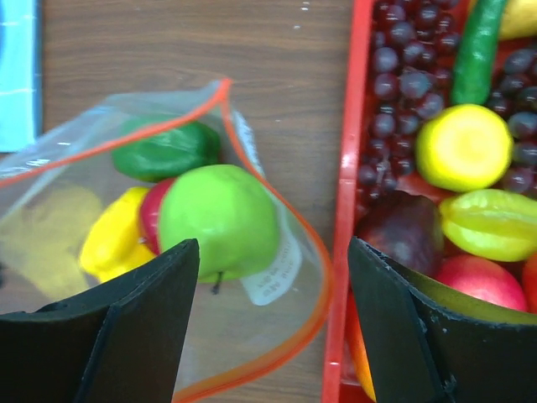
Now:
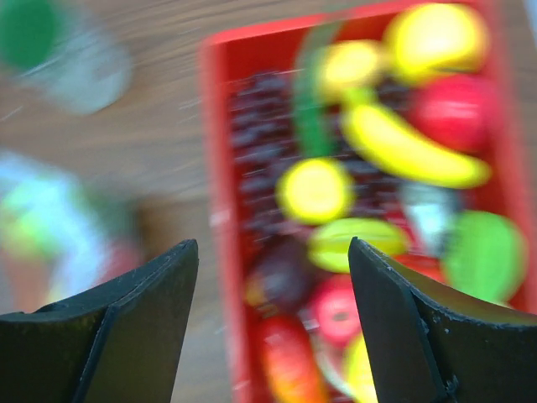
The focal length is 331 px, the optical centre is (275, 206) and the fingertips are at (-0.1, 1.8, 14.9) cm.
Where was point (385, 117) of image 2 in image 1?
out of view
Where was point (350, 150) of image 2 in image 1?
[526, 100]
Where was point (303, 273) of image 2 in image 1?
[429, 247]
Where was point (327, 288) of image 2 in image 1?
[455, 269]
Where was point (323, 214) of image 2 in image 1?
[473, 178]
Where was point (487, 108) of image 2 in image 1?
out of view
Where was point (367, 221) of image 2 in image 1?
[522, 198]
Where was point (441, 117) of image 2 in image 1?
out of view
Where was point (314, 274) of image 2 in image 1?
[441, 252]
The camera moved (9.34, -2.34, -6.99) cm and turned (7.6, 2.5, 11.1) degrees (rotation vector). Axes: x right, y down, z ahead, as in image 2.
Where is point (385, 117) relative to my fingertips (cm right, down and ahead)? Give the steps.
Match in image 1: out of view, so can't triangulate
Estimated depth ≈ 29.4 cm
Right of the camera ≈ 9.9 cm
Down from the camera ≈ -8.0 cm
From the fingertips = (right, down, depth) - fingertips = (9.9, -8.0, 29.4) - (-0.1, 1.8, 14.9) = (10.0, -9.8, 14.5) cm
If I closed now, would that point be between the fingertips? no
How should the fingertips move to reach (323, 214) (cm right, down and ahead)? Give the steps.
Match in image 1: (473, 178)
Lens distortion: small
Corrected for the turn = (473, 178) rotated by (-7.6, -2.5, -11.1) degrees = (448, 187)
Shift in x = 448 - 323 = 125 px
Pixels from centre = 448 - 275 = 173 px
Depth = (focal length * move right - pixels from centre * move ahead) / shift = (331 * 9.34 - 173 * (-6.99)) / 125 = (3091.54 - (-1209.27)) / 125 = 4300.81 / 125 = 34.4 cm
Right of the camera = (x - centre x) * depth / focal length = (323 - 275) * 34.4 / 331 = 5.0 cm
Down from the camera = (y - centre y) * depth / focal length = (214 - 206) * 34.4 / 331 = 0.8 cm
From the fingertips = (right, down, depth) - fingertips = (5.0, 0.8, 34.4) - (-0.1, 1.8, 14.9) = (5.1, -1.0, 19.5) cm
If I closed now, would that point be between the fingertips? no
